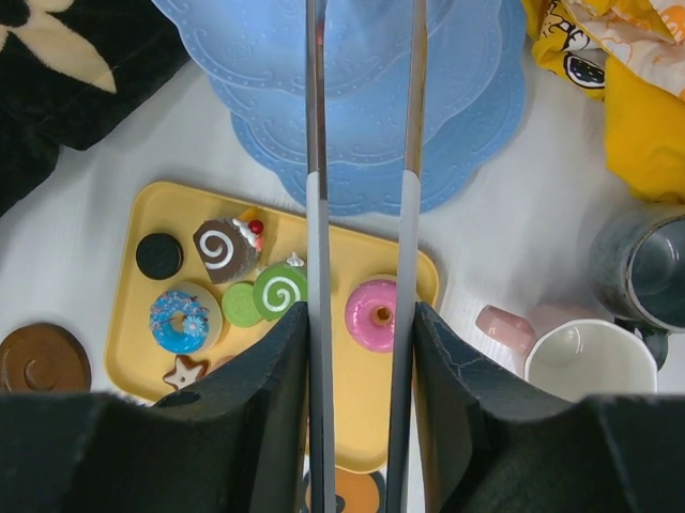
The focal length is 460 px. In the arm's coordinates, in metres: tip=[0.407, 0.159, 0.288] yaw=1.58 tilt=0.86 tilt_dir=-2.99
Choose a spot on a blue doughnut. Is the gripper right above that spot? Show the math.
Blue doughnut: at (174, 301)
Where the gripper would land: (414, 264)
Error right in the image: about -0.219 m
Error up in the image: about -0.035 m
Image right, in the arm's axes = (cos(yaw), sin(yaw)) = (cos(1.58), sin(1.58)) = (-0.009, 1.000)
Image up, in the arm's axes = (-sin(yaw), cos(yaw)) = (-1.000, -0.009)
Move = error right * image right + error up * image up = -0.219 * (-0.009, 1.000) + (-0.035) * (-1.000, -0.009) = (0.037, -0.219) m
Goal = tip + move = (0.407, 0.159) + (0.037, -0.219) = (0.444, -0.060) m
Distance to move = sqrt(0.037^2 + (-0.219)^2) = 0.222 m
Lined up (within 0.02 m)? 0.222 >= 0.02, so no
